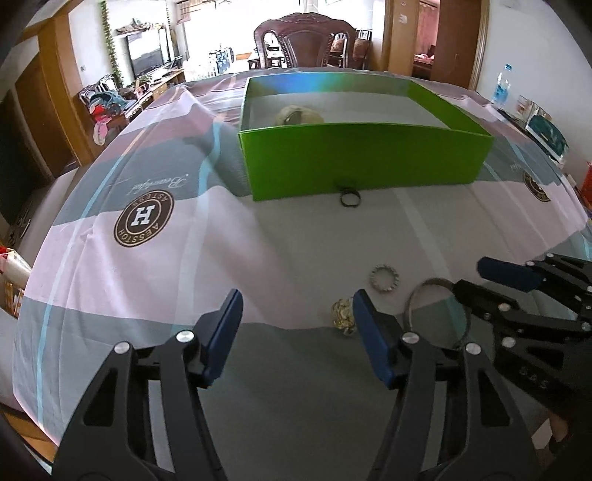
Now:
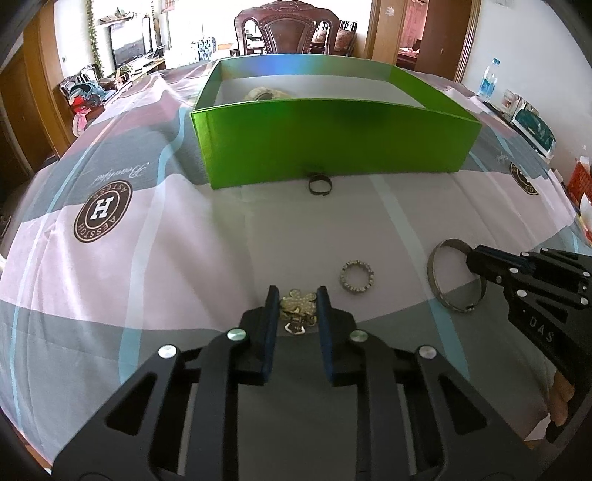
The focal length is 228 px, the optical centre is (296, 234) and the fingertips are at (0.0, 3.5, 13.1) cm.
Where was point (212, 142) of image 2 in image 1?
[256, 160]
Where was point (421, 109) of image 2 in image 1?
[440, 128]
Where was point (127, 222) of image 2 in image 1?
[172, 229]
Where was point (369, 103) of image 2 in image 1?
[393, 125]
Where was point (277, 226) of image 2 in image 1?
[315, 235]
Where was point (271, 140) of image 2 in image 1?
[308, 159]
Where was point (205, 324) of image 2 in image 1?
[257, 320]
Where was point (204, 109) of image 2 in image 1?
[249, 130]
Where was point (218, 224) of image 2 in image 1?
[263, 234]
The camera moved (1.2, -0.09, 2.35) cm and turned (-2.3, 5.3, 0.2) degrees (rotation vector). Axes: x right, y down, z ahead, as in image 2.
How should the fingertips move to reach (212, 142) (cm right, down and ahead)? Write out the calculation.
Match in image 1: (256, 160)
Lens distortion: too large to triangulate
Depth: about 14.2 cm
Right of the camera: about -5.9 cm
Down from the camera: about -6.4 cm
From the fingertips = (right, down, depth) - fingertips = (-5.9, -6.4, 14.2) - (0.0, 3.5, 13.1) = (-5.9, -9.9, 1.1) cm
Is that point where the fingertips would close? no
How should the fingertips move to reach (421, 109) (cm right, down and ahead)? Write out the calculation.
Match in image 1: (440, 128)
Lens distortion: too large to triangulate
Depth: about 14.4 cm
Right of the camera: about 10.2 cm
Down from the camera: about -10.2 cm
From the fingertips = (right, down, depth) - fingertips = (10.2, -10.2, 14.4) - (0.0, 3.5, 13.1) = (10.2, -13.7, 1.3) cm
Is that point where the fingertips would close? no
